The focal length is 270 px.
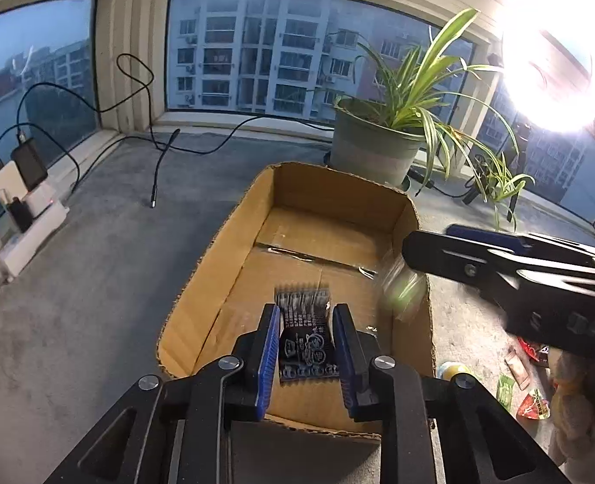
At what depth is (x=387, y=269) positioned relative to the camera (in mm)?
286

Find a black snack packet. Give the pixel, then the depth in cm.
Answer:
[307,341], 11.4 cm

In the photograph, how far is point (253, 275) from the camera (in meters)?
0.256

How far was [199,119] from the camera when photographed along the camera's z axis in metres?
0.506

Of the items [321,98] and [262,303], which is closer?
[262,303]

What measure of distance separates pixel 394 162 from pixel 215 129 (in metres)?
0.367

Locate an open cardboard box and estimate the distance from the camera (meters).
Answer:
[224, 267], 0.222 meters

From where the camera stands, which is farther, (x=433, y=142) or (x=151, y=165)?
(x=151, y=165)

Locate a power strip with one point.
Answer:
[36, 238]

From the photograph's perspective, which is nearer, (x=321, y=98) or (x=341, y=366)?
(x=341, y=366)

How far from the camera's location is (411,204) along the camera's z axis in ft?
0.913

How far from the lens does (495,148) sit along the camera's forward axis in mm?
473

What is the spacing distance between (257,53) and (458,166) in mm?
488

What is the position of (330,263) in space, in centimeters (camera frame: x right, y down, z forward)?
(3.4, 2.2, 28.1)

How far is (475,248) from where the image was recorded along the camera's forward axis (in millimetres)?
90

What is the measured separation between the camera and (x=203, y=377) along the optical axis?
7.0 cm

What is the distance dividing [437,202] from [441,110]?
230mm

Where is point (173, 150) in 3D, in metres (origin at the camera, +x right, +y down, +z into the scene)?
(-0.224, -0.164, 0.428)

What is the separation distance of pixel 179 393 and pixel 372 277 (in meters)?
0.238

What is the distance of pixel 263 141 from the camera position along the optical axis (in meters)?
0.488
